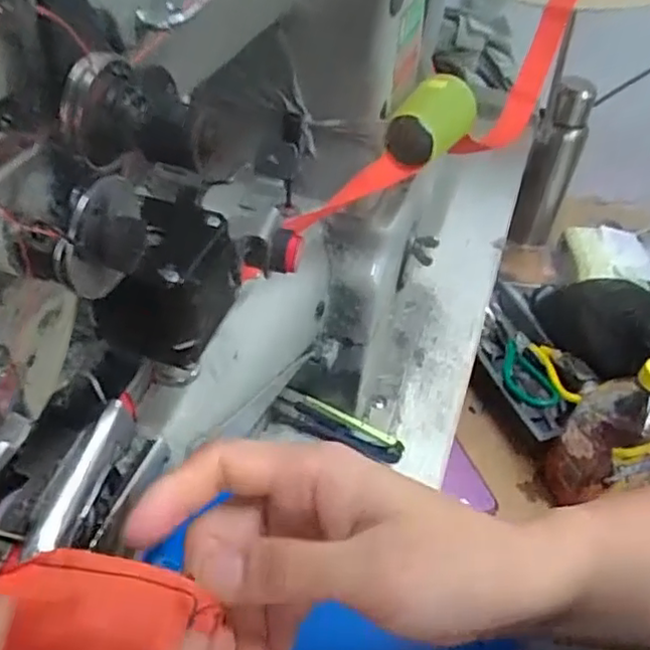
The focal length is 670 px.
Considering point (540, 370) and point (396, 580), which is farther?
point (540, 370)

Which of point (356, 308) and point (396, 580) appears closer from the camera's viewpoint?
point (396, 580)

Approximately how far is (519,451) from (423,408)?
1.030 ft

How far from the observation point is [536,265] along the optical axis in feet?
3.599

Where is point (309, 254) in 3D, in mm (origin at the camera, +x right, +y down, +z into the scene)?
(-9, -43, 403)

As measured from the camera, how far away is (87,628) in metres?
0.213

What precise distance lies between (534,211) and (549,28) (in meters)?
0.503

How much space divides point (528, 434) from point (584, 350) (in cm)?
17.4

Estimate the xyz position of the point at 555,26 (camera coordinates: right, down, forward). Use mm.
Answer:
(214, -276, 617)

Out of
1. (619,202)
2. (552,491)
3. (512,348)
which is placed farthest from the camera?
(619,202)

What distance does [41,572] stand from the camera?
222mm

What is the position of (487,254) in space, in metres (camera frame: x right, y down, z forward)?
(0.171, -0.075, 0.702)

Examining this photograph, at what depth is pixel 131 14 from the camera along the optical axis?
150 mm

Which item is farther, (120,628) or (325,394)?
(325,394)

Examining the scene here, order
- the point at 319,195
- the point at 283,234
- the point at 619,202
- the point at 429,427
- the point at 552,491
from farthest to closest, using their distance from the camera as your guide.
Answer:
the point at 619,202 > the point at 552,491 > the point at 429,427 > the point at 319,195 > the point at 283,234

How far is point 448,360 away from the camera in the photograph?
1.900 ft

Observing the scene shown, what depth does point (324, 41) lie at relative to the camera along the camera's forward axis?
0.401m

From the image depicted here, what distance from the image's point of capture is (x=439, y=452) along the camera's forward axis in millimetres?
513

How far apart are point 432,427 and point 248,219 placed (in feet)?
1.016

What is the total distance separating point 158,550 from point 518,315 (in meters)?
0.775

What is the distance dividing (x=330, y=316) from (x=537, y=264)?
76.9 centimetres

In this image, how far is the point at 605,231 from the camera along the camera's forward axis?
1070mm

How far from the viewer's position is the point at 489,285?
67.5cm
